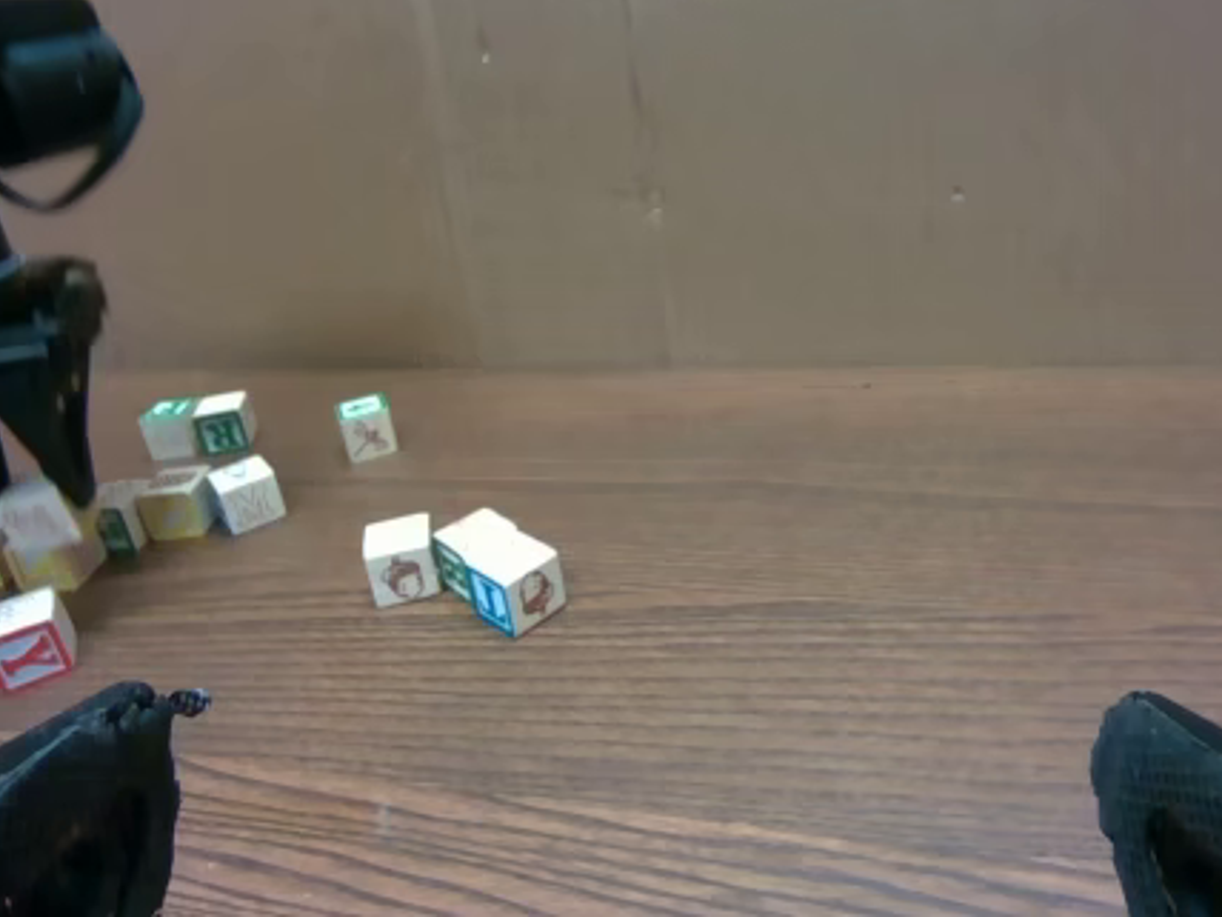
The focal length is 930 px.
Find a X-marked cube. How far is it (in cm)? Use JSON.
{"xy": [395, 541], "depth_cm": 43.3}
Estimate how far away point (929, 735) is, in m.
0.33
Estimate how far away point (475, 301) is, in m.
0.68
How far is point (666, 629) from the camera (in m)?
0.40
